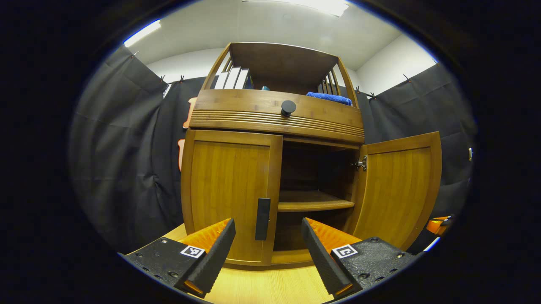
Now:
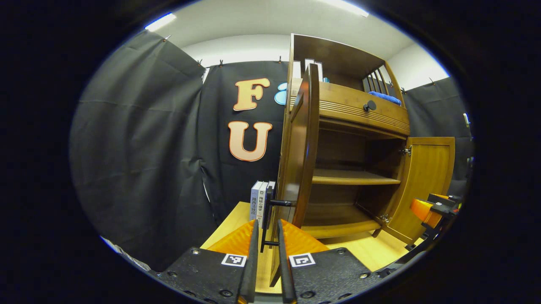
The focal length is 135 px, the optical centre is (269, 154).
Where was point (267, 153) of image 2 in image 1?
hidden
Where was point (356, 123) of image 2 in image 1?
[270, 133]
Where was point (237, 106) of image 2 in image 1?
[186, 123]
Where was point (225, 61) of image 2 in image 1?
[186, 76]
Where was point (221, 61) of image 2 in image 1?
[182, 77]
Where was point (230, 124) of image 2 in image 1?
[179, 142]
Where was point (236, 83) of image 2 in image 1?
[189, 100]
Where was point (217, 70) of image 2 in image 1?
[177, 86]
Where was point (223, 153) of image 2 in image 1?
[175, 171]
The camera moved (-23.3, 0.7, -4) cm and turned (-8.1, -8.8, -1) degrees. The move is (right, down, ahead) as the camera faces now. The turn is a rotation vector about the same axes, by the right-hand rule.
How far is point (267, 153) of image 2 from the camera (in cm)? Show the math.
In image 1: hidden, so can't triangulate
Depth by eye ≈ 90.8 cm
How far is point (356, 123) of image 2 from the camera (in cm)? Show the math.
In image 1: (270, 133)
Lens distortion: too large to triangulate
Depth by eye ≈ 36.8 cm
